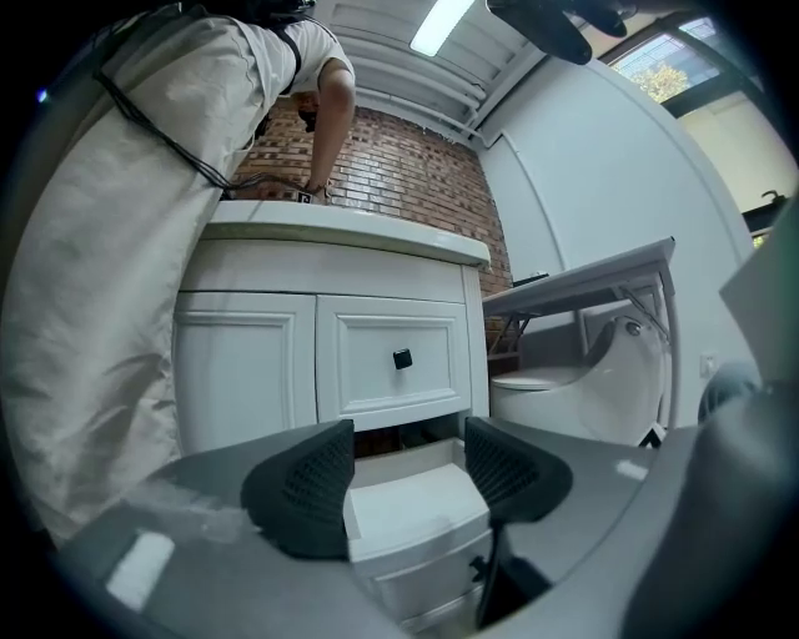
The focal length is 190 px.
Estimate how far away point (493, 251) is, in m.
1.194
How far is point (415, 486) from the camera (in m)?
0.273
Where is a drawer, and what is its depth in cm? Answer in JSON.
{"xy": [362, 387], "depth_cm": 29.2}
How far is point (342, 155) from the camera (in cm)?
90.5
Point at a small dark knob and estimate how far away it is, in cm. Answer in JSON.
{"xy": [403, 360], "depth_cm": 30.8}
